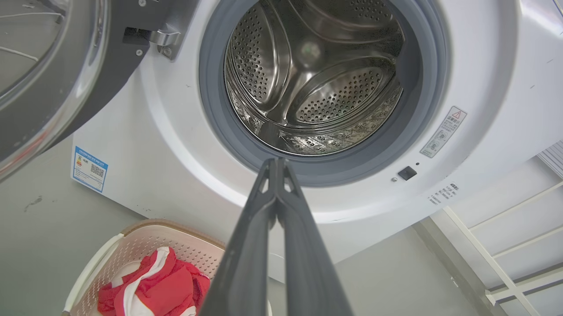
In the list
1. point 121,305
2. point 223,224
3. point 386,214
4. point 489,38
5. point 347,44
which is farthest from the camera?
point 347,44

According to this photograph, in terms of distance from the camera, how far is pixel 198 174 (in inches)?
15.80

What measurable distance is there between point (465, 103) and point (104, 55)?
1.447 feet

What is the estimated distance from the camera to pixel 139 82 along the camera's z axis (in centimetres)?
30.9

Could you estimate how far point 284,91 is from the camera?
2.280ft

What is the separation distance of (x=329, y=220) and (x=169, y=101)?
0.359m

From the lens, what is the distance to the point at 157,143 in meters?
0.367

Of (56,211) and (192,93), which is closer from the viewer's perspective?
(192,93)

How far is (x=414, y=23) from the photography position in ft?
0.802

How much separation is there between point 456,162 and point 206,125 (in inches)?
15.63

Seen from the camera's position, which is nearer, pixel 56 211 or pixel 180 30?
pixel 180 30

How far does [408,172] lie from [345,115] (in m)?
0.399

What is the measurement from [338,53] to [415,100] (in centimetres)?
37.8

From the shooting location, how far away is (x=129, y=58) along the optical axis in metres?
0.243

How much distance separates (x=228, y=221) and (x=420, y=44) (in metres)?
0.445

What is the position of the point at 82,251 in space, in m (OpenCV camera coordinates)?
(-0.394, 0.198, 0.414)

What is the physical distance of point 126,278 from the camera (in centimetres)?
41.0

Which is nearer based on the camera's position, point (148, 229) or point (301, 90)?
point (148, 229)

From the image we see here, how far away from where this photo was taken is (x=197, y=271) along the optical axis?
0.470 metres

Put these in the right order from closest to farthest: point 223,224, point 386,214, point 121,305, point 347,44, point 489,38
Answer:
1. point 489,38
2. point 121,305
3. point 386,214
4. point 223,224
5. point 347,44

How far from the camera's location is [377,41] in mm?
579

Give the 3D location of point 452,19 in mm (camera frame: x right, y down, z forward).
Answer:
(197, -154, 237)

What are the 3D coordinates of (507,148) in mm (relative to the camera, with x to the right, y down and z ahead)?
(326, -6, 295)
